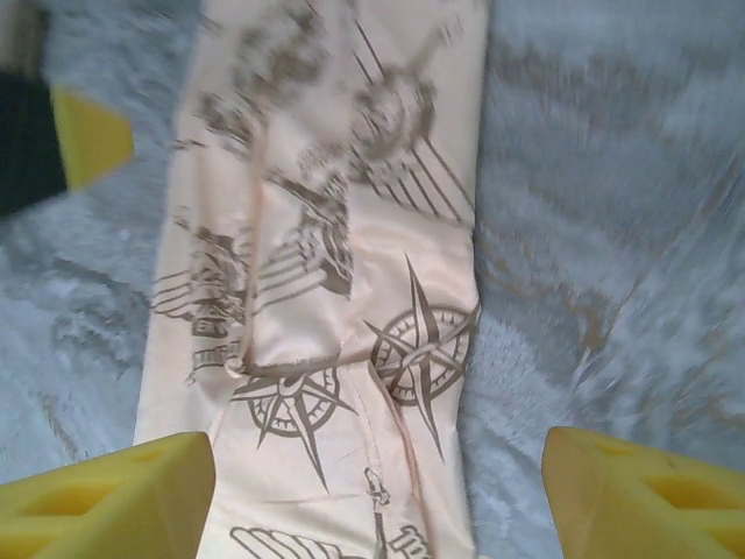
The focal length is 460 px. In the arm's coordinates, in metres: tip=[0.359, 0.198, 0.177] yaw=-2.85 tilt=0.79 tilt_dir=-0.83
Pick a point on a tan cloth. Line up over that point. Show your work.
Tan cloth: pixel (317, 297)
Spot straight below the gripper: (500, 417)
Offset right in the image ≈ -0.107 m
Offset up in the image ≈ 0.073 m
Image right, in the arm's axes = (cos(yaw), sin(yaw)) = (cos(-2.85), sin(-2.85)) = (-0.958, -0.287)
Image up, in the arm's axes = (-sin(yaw), cos(yaw)) = (0.287, -0.958)
Move = offset right * image right + offset up * image up = -0.107 * (-0.958, -0.287) + 0.073 * (0.287, -0.958) = (0.123, -0.039) m
Target = tip + move = (0.359, 0.198) + (0.123, -0.039) = (0.482, 0.159) m
Length of the move = sqrt(0.123^2 + (-0.039)^2) = 0.129 m
Already lined up (within 0.02 m)? 0.129 >= 0.02, so no
